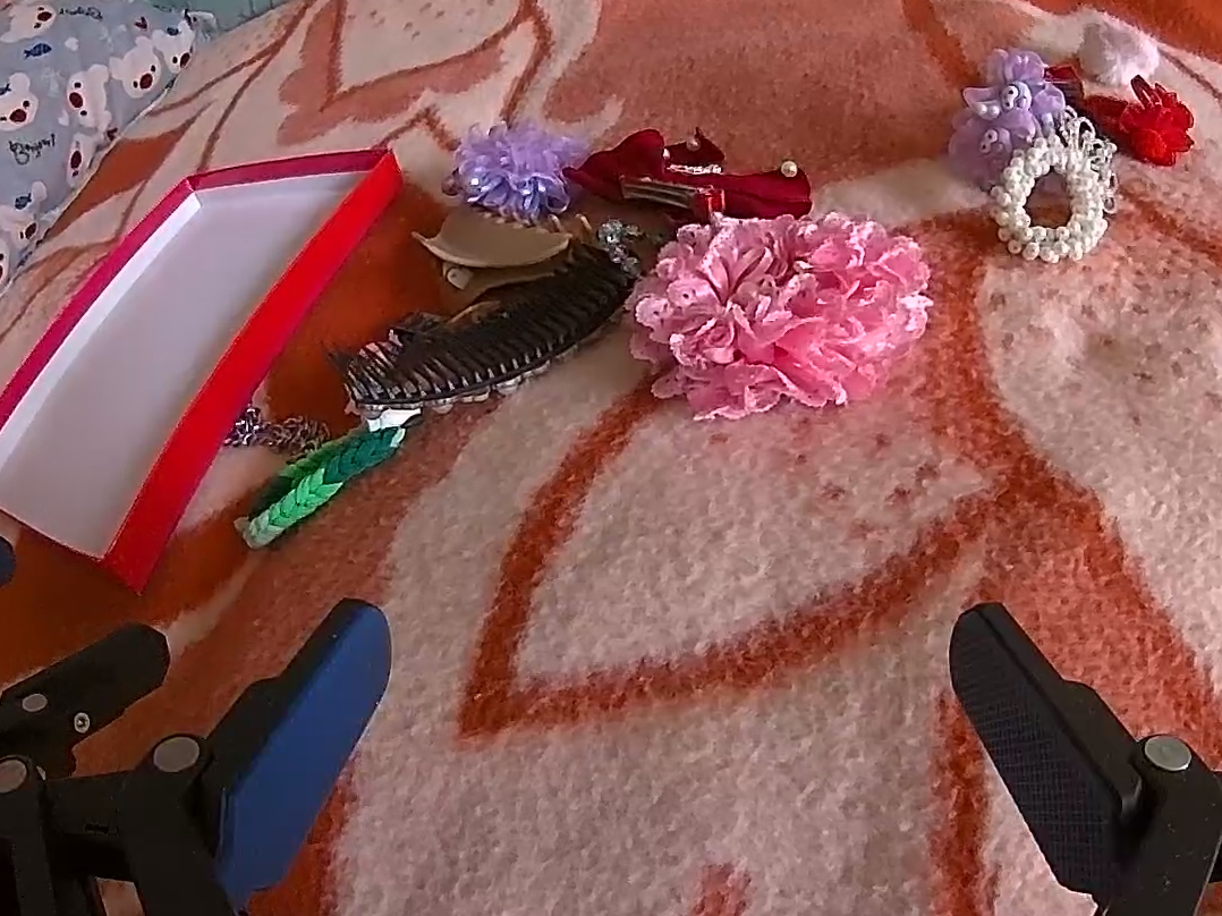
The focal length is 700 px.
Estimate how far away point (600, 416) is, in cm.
23.1
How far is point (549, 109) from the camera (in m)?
0.441
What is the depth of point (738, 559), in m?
0.180
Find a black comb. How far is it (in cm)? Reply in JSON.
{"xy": [522, 328], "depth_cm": 26.8}
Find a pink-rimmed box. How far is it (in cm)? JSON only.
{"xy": [112, 420], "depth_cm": 30.0}
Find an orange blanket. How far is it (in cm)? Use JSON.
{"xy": [672, 819], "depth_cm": 13.9}
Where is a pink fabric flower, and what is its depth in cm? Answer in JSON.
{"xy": [754, 312], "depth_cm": 20.2}
